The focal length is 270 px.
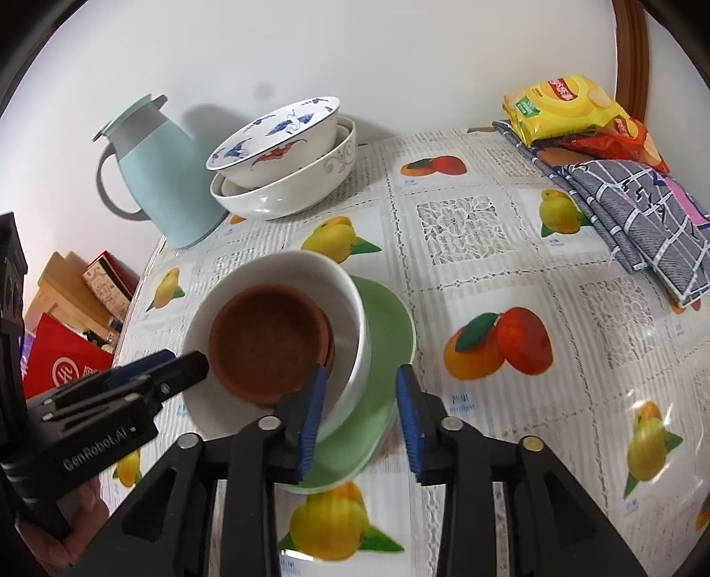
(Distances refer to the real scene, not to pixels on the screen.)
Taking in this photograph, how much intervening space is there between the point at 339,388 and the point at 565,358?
6.22 inches

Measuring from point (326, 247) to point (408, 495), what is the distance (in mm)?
217

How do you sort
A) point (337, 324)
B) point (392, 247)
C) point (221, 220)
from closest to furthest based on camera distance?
1. point (337, 324)
2. point (392, 247)
3. point (221, 220)

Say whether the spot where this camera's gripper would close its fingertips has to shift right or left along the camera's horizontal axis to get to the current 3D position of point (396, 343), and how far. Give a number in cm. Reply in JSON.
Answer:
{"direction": "right", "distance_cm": 1.9}

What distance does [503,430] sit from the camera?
0.143 meters

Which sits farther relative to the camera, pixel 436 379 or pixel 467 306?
pixel 467 306

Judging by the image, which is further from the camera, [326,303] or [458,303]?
[458,303]

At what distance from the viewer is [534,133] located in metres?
0.249

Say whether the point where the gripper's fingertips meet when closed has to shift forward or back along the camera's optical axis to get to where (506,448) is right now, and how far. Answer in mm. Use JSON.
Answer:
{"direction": "back", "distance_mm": 60}

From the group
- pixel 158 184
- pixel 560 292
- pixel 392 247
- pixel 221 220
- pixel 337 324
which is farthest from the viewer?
pixel 221 220

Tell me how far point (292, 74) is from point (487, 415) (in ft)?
1.517

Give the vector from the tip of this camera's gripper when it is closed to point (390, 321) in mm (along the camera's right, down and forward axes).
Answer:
(16, -26, 30)

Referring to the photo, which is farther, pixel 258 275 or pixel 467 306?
pixel 467 306

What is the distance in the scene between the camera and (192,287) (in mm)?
292

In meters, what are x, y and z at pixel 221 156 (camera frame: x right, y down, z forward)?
(-0.184, -0.193, 0.289)

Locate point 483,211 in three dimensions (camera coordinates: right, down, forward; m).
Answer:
(0.120, -0.090, 0.240)

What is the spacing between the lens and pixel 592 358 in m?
0.145

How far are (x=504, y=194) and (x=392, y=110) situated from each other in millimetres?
231

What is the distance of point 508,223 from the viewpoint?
226 millimetres

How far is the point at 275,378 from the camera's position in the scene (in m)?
0.142

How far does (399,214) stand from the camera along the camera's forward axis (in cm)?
26.3

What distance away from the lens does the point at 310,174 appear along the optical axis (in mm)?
240

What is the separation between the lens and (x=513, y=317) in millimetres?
180

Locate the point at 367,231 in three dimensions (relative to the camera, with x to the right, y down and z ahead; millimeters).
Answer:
(6, -69, 258)

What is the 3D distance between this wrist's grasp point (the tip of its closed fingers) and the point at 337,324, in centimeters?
3.9

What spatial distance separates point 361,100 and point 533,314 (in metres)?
0.373

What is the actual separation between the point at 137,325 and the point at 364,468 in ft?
1.164
